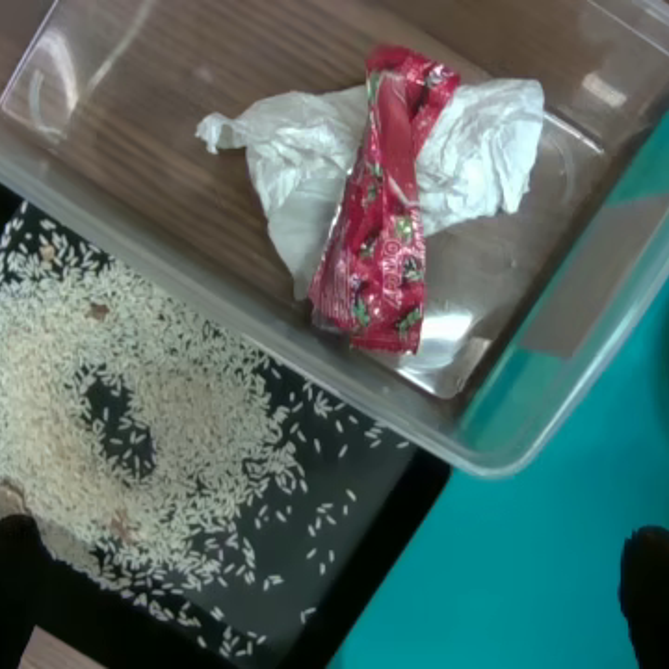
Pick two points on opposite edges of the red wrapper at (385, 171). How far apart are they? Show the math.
Actual size ~ 13.2 cm
Opposite edges: (359, 346), (404, 48)
Size in pixels = sqrt((404 - 359)**2 + (346 - 48)**2) = 301 px
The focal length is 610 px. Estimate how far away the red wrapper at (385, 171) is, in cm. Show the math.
Distance from the camera = focal length * actual size / size in pixels = 610 * 13.2 / 301 = 26.8 cm
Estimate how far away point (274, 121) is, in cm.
25.9
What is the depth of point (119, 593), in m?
0.324
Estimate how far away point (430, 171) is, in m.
0.269
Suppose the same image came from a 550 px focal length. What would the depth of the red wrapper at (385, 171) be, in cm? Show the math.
Distance from the camera = focal length * actual size / size in pixels = 550 * 13.2 / 301 = 24.1 cm
